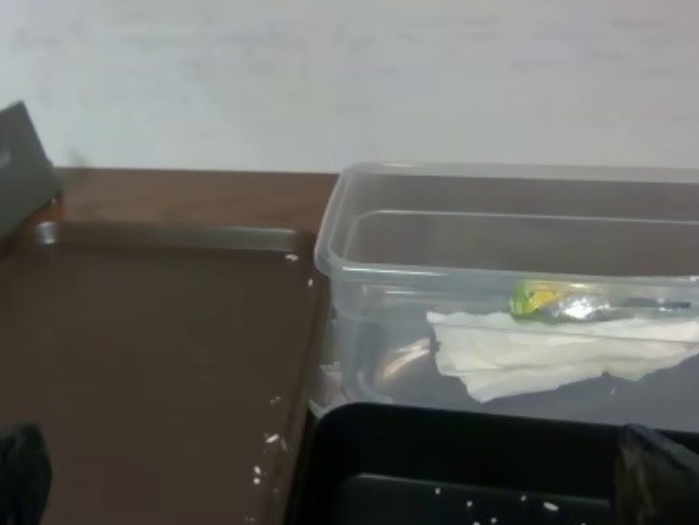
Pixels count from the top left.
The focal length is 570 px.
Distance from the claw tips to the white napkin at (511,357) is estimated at 10.0 in.
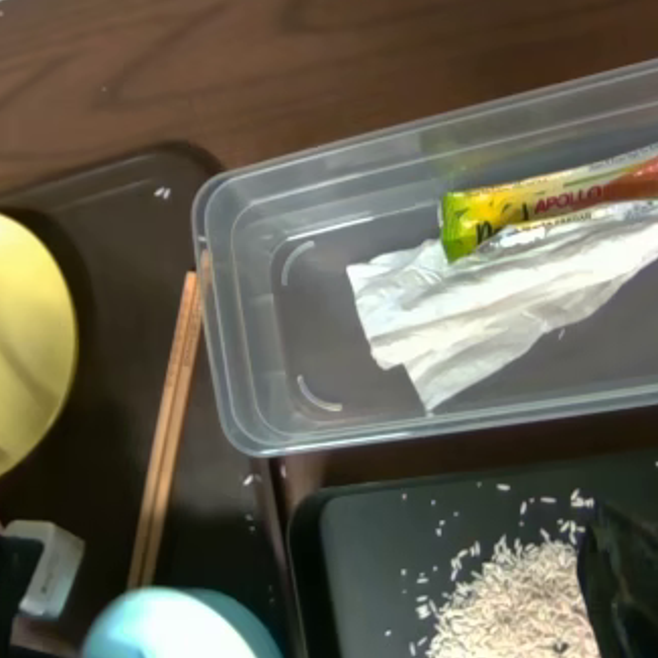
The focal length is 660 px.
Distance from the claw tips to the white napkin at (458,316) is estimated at 10.9 in.
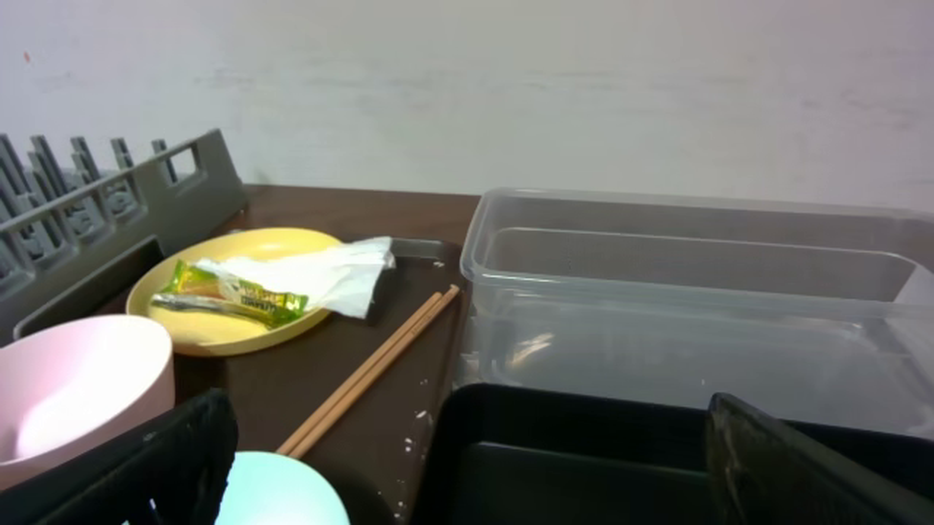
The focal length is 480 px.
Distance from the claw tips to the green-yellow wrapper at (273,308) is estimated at 12.8 in.
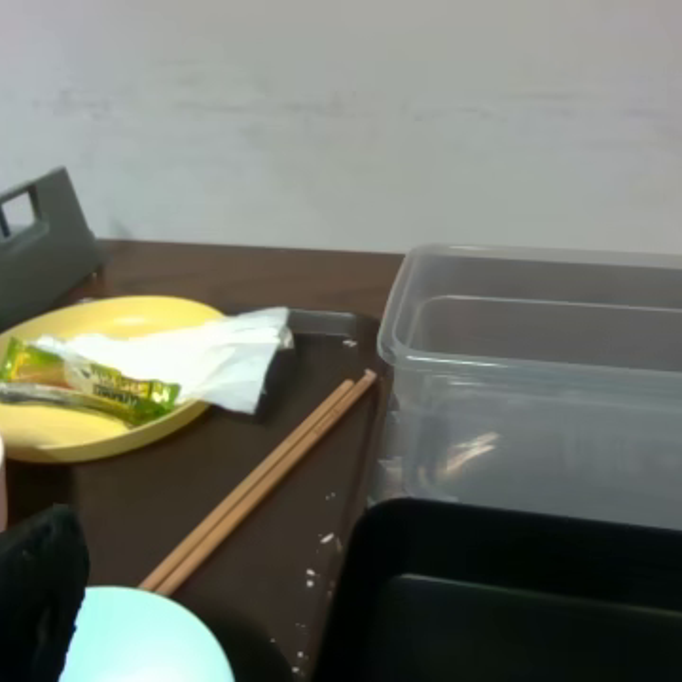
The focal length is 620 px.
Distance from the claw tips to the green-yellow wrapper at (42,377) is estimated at 14.5 in.
